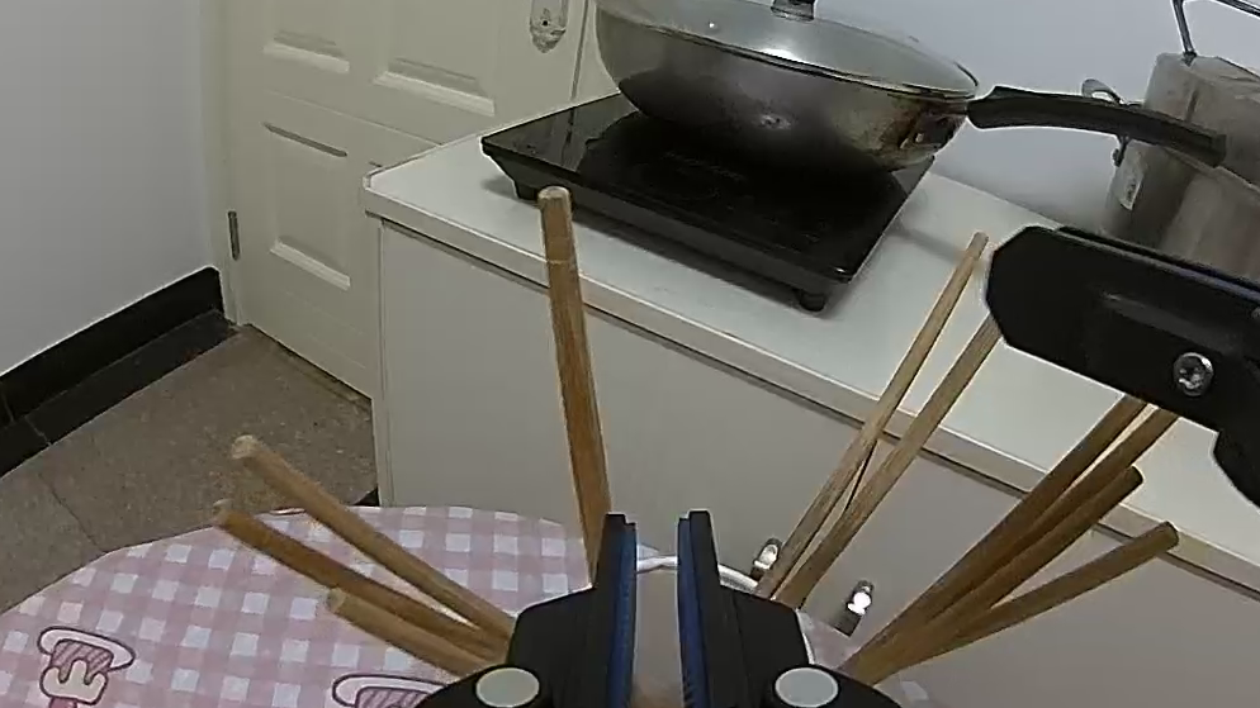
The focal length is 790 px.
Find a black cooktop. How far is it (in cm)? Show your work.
Position in the image: (800, 231)
Opposite edges: (489, 155), (879, 236)
Size in the image = sqrt((879 - 489)**2 + (236 - 155)**2) = 398 px
Real size ~ 27.2 cm
Distance = focal length * real size / size in the image = 790 * 27.2 / 398 = 54.0 cm
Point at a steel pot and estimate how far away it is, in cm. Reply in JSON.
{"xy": [792, 88], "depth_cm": 48.4}
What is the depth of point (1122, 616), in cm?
39.5
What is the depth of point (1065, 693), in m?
0.431
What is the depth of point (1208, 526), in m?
0.365
